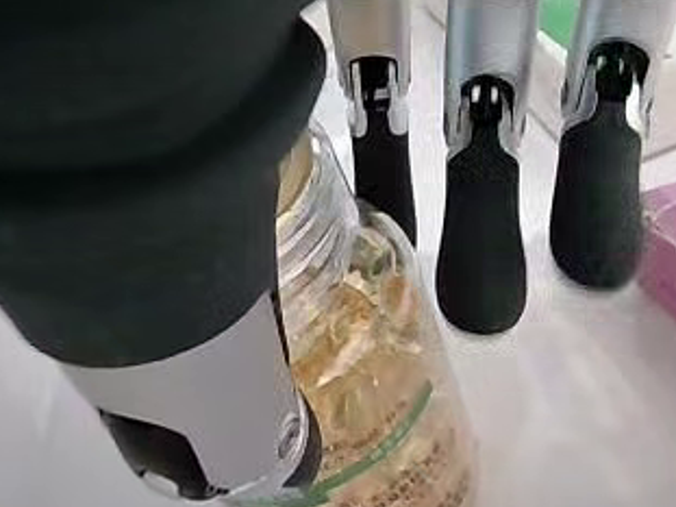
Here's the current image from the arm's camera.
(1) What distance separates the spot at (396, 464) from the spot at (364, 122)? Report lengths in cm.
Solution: 6.5 centimeters.
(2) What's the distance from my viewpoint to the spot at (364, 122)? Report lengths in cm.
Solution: 13.2 centimeters.
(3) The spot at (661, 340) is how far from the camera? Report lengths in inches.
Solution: 6.3 inches.
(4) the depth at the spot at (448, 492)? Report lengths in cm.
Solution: 13.2 centimeters.
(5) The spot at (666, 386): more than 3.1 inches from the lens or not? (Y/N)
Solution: Y.
